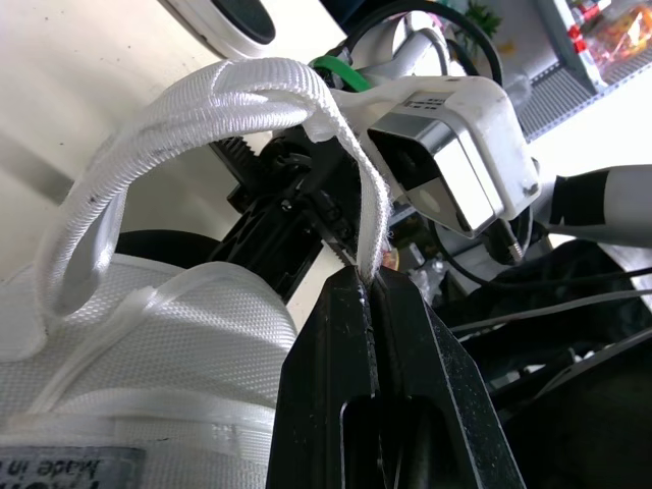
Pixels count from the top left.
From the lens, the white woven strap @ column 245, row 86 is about 7.0 cm away.
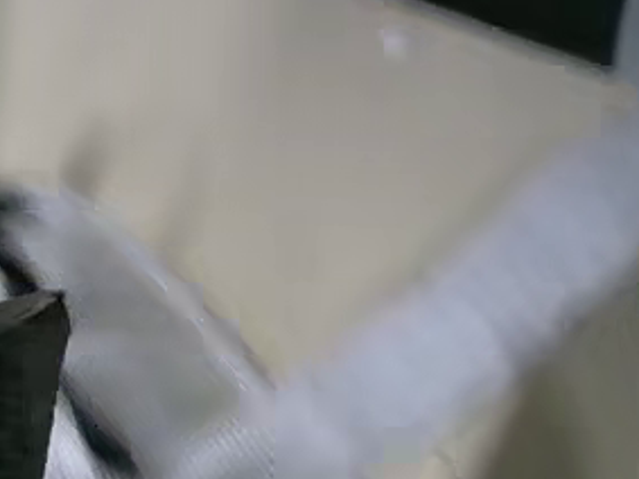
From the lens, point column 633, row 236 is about 13.4 cm away.
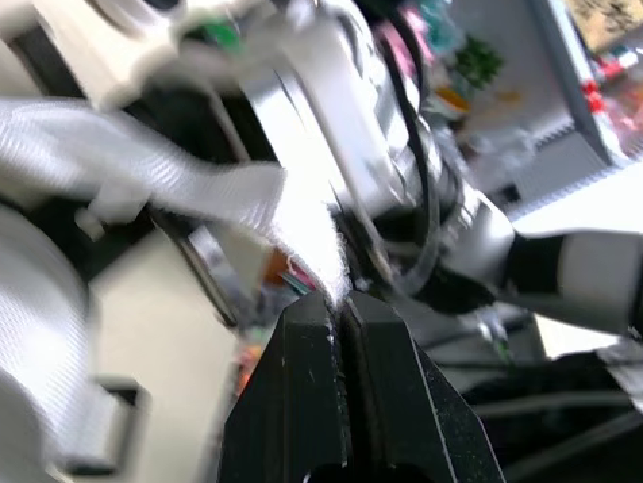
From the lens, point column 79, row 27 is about 29.2 cm away.
